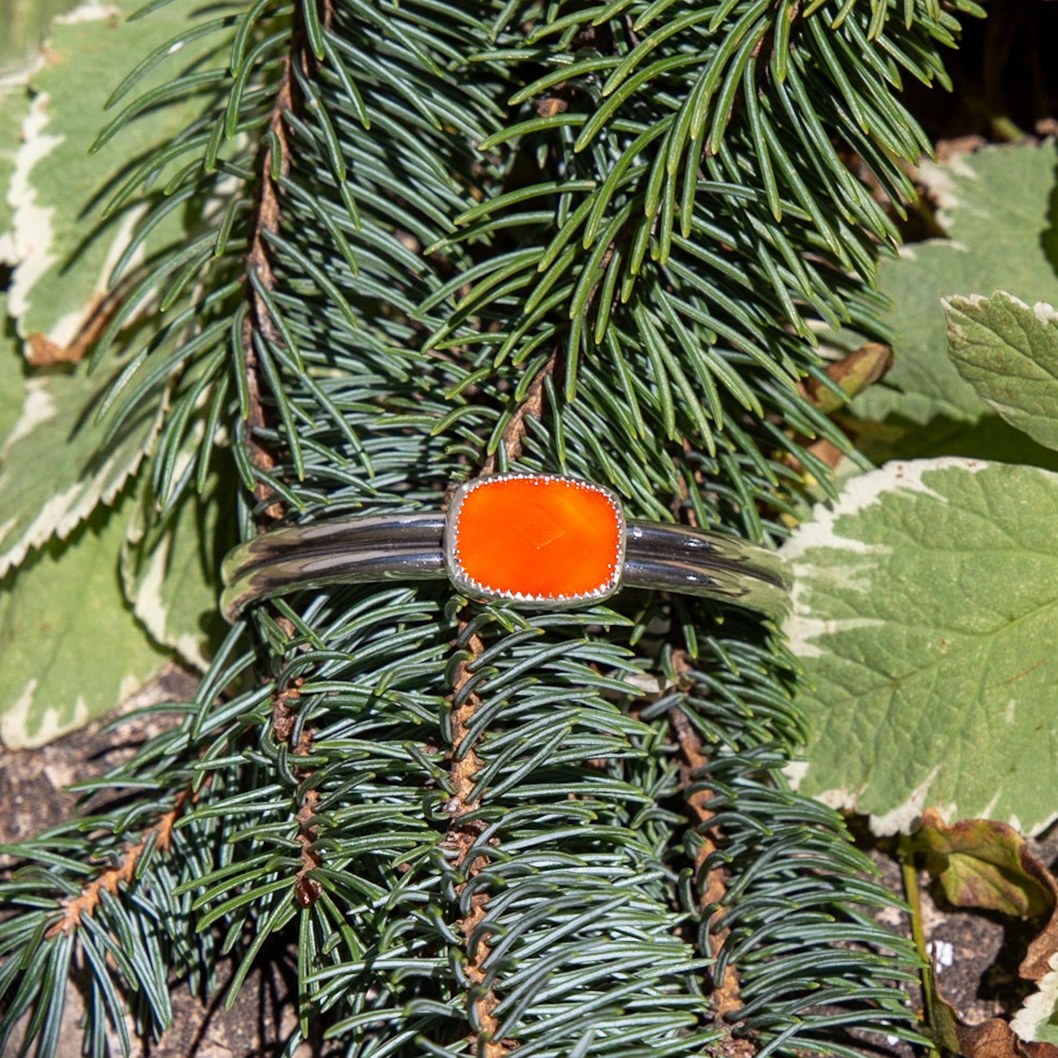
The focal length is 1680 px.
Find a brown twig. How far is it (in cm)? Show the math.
Position in the image: (707, 849)
Opposite edges: (678, 655), (729, 1014)
Size in the image = √((729 - 678)² + (1014 - 655)²) = 363 px
Physical size ≈ 4.3 cm
Depth = focal length × physical size / size in the image = 1680 × 4.3 / 363 = 19.9 cm
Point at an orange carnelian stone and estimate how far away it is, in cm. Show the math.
Position in the image: (538, 537)
Opposite edges: (455, 528), (620, 545)
Size in the image = √((620 - 455)² + (545 - 528)²) = 166 px
Physical size ≈ 1.8 cm
Depth = focal length × physical size / size in the image = 1680 × 1.8 / 166 = 18.2 cm
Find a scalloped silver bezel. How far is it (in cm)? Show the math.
Position in the image: (520, 597)
Opposite edges: (445, 542), (622, 555)
Size in the image = √((622 - 445)² + (555 - 542)²) = 177 px
Physical size ≈ 1.9 cm
Depth = focal length × physical size / size in the image = 1680 × 1.9 / 177 = 18.0 cm
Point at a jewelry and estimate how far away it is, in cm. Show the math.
Position in the image: (513, 550)
Opposite edges: (234, 550), (780, 559)
Size in the image = √((780 - 234)² + (559 - 550)²) = 546 px
Physical size ≈ 6.0 cm
Depth = focal length × physical size / size in the image = 1680 × 6.0 / 546 = 18.5 cm
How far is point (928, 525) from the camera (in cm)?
21.2
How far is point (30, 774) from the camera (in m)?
0.239
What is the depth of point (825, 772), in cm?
21.0
